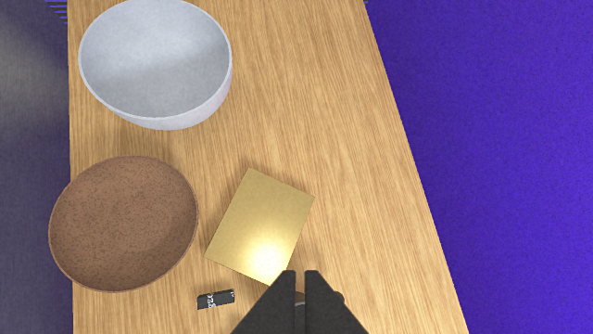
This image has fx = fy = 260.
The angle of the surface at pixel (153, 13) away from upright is 6 deg.
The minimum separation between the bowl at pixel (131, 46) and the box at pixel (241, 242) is 3.9in.
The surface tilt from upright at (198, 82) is 89 deg.
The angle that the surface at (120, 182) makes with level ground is 29 deg.
